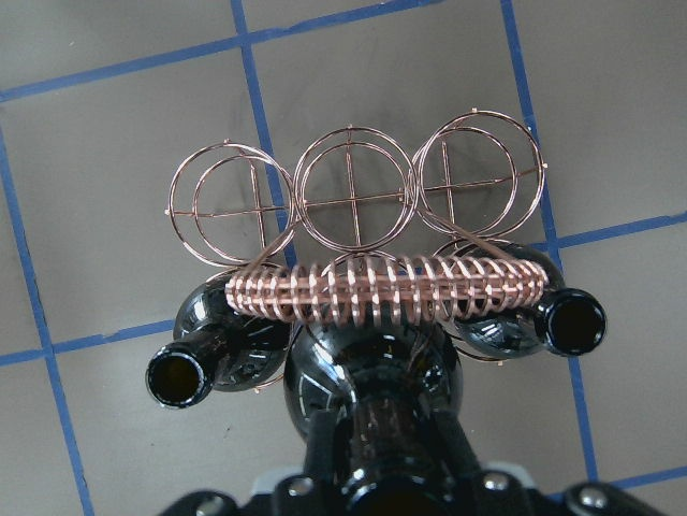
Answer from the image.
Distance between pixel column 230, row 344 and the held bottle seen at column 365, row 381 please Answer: about 10.7cm
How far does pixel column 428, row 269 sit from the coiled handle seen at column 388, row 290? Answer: about 1.3cm
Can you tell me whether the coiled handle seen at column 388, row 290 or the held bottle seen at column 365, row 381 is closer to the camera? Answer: the coiled handle
